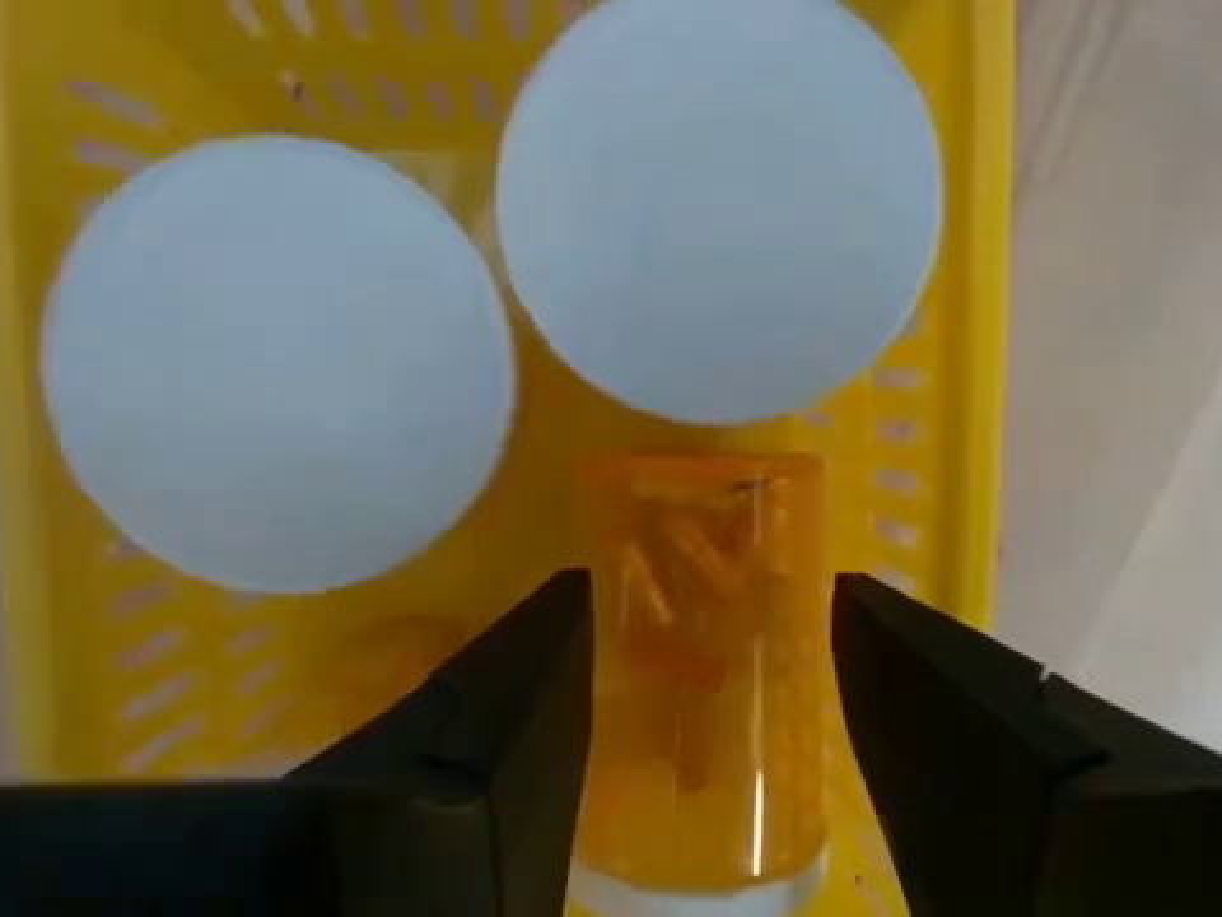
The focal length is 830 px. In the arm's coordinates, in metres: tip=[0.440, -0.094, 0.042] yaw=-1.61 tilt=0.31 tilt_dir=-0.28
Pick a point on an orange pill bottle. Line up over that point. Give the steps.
Orange pill bottle: at (706, 668)
Spot straight below the gripper: (725, 602)
Gap right in the image ~ -0.003 m
Gap up in the image ~ -0.008 m
Image right, in the arm's axes = (cos(yaw), sin(yaw)) = (cos(-1.61), sin(-1.61)) = (-0.039, -0.999)
Image up, in the arm's axes = (-sin(yaw), cos(yaw)) = (0.999, -0.039)
Move = gap right * image right + gap up * image up = -0.003 * (-0.039, -0.999) + (-0.008) * (0.999, -0.039) = (-0.008, 0.003) m
Target = tip + move = (0.440, -0.094) + (-0.008, 0.003) = (0.432, -0.091) m
Length of the move = sqrt((-0.008)**2 + 0.003**2) = 0.009 m
Lined up already (within 0.02 m)? 0.009 < 0.02, so yes
